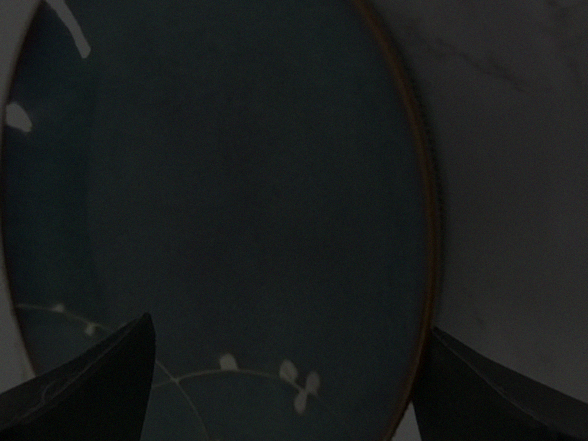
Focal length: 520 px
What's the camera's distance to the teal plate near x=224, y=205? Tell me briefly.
About 8.1 in from the camera.
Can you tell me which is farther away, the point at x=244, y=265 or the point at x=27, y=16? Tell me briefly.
The more distant is the point at x=27, y=16.
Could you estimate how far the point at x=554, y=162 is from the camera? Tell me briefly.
The point at x=554, y=162 sits about 5.9 in away.
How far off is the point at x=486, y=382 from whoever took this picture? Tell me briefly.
Roughly 3.6 in.
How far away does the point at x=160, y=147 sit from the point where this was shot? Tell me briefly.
Approximately 8.6 in.
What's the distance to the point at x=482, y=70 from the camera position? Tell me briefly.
It's about 6.3 in away.
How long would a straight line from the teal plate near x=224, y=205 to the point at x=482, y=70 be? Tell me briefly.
Just about 4.1 in.
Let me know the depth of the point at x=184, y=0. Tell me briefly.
Depth: 7.9 in.
